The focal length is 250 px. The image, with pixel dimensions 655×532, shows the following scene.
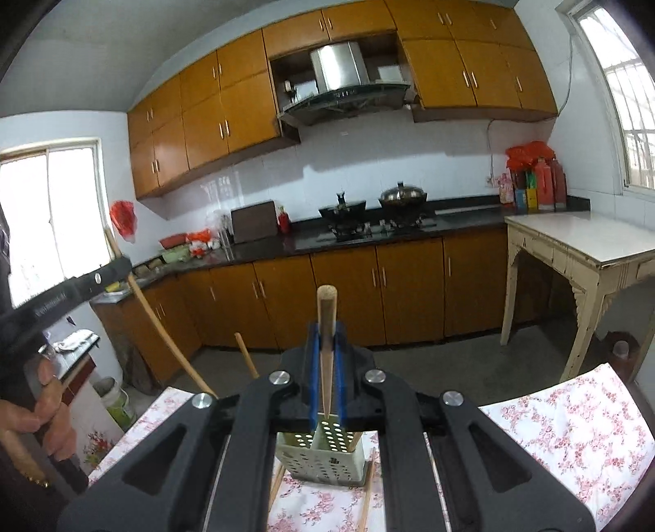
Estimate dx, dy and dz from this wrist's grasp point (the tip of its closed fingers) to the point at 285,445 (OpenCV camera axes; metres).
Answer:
(-0.057, 0.203, 0.143)

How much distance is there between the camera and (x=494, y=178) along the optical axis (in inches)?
61.38

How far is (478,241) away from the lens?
1.233 meters

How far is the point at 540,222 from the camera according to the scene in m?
0.895

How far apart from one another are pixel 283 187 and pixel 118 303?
1.533 meters

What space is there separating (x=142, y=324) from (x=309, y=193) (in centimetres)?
161.2

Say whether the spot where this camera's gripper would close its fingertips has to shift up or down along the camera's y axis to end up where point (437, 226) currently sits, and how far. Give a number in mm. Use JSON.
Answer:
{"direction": "up", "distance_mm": 267}

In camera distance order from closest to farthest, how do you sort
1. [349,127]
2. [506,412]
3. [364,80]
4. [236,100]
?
[506,412]
[364,80]
[236,100]
[349,127]

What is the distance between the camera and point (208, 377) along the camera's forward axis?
5.221 ft

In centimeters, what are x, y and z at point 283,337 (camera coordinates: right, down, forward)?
(-30.9, 50.3, 172.5)

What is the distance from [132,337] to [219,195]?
1434mm

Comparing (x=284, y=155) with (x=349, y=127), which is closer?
(x=349, y=127)

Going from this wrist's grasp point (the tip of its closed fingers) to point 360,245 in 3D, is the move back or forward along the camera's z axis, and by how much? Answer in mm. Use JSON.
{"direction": "forward", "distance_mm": 1258}

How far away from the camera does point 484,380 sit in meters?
1.089

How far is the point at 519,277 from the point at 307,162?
5.697ft

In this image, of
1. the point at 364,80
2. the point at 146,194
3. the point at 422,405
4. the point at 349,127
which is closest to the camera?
the point at 422,405

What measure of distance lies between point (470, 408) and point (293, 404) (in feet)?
0.184

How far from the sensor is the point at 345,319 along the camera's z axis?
1.568 metres

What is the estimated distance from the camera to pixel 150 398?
135.7 centimetres

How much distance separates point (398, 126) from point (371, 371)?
1.958 m

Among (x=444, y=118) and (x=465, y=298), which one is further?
(x=444, y=118)

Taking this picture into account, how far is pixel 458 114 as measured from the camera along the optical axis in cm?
134.3

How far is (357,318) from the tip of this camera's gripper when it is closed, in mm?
1464

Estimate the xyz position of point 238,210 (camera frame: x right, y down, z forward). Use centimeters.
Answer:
(-75.5, -48.4, 204.3)

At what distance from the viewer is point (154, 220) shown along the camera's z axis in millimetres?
2150

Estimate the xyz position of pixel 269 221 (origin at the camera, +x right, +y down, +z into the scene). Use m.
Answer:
(-0.468, -0.377, 2.010)
